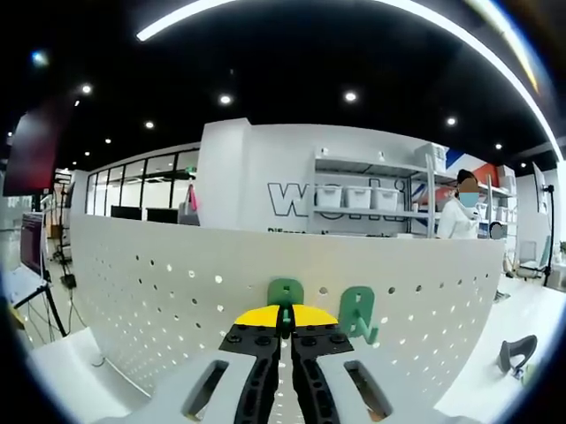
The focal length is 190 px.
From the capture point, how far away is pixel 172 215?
3.08m

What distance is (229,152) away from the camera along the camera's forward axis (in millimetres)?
2396

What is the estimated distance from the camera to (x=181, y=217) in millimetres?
2254

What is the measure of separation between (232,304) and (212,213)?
2.47 metres

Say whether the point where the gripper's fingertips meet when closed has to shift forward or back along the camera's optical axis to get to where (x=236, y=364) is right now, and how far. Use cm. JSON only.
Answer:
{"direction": "back", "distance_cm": 7.0}

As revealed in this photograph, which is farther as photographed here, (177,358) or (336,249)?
(177,358)

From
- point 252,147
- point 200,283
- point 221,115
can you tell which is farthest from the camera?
point 221,115

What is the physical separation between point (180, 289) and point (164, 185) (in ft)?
13.59

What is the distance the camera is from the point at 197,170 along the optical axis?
2.45 metres

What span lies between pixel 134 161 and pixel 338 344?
5467 millimetres

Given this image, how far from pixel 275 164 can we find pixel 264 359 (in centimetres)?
265.3

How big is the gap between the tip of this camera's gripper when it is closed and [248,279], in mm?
40

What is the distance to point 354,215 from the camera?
2.44m

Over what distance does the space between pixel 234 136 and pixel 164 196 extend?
7.172ft

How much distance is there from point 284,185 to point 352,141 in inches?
47.90

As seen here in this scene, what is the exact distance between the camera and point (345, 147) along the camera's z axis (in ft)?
8.14

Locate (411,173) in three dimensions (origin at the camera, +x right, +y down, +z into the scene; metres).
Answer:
(1.690, -0.609, 2.048)

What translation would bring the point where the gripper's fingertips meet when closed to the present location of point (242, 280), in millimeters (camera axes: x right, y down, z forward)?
(-43, -10, 1)

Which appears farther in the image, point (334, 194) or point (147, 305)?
point (334, 194)

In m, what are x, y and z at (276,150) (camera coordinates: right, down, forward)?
(-0.135, -0.988, 2.579)

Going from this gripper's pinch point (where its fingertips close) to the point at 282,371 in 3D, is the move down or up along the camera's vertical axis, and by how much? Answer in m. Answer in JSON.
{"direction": "down", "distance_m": 0.079}

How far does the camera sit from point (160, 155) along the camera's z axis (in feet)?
11.07

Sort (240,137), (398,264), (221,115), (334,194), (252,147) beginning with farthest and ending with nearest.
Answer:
(221,115), (252,147), (240,137), (334,194), (398,264)

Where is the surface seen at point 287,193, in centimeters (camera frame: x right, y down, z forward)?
(2.9, -35.6, 255.8)

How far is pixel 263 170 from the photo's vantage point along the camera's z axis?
259.9 centimetres

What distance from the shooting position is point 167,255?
0.14 metres

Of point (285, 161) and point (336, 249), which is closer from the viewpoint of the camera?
point (336, 249)
